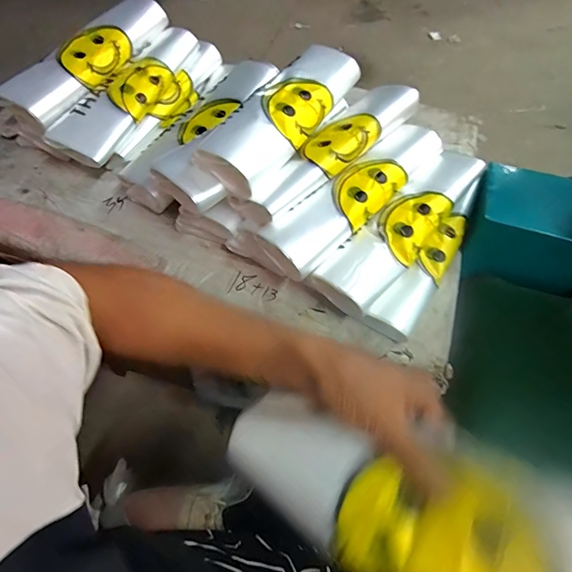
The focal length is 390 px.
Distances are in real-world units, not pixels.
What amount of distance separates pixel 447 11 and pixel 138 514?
2.808 metres

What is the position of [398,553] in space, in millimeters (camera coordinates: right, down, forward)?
(66, 158, 229)

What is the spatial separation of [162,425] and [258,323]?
94.2 centimetres

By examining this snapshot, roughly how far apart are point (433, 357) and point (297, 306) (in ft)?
0.611

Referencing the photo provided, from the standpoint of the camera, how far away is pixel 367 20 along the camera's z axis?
2.206 m

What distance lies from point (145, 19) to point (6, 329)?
0.671 m

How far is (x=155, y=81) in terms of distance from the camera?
649 mm

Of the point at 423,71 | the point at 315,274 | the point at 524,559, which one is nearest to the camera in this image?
the point at 524,559

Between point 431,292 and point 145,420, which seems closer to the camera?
point 431,292

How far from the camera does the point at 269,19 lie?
2.086 m

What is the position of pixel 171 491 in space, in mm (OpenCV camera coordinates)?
(-172, 307, 583)

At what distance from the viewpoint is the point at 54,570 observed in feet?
0.698

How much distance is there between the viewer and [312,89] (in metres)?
0.534

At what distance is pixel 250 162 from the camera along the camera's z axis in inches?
18.42

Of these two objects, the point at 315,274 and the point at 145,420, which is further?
the point at 145,420

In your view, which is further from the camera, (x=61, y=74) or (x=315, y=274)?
(x=61, y=74)

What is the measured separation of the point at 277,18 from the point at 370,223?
210.4 centimetres

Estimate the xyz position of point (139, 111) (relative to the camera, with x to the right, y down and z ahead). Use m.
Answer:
(-0.239, -0.286, 0.636)

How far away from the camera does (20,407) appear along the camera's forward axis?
0.726ft

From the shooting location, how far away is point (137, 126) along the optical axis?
63.6 centimetres

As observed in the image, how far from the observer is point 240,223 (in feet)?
1.747

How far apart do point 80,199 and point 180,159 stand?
242mm

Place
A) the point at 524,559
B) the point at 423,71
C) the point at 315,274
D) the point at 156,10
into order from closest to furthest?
1. the point at 524,559
2. the point at 315,274
3. the point at 156,10
4. the point at 423,71
